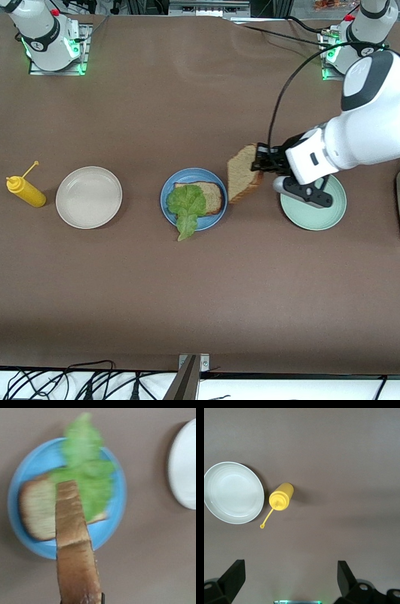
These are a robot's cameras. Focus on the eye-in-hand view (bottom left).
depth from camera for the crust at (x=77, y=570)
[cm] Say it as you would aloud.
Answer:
fourteen centimetres
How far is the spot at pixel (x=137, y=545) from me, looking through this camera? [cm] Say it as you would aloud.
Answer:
sixty centimetres
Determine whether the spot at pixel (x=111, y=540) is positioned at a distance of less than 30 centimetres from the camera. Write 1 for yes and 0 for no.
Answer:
0
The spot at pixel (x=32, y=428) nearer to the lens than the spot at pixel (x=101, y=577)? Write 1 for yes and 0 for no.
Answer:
1
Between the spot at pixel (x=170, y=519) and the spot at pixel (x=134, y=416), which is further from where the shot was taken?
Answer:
the spot at pixel (x=170, y=519)
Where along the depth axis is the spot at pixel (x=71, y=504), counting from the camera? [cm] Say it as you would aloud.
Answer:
seventeen centimetres
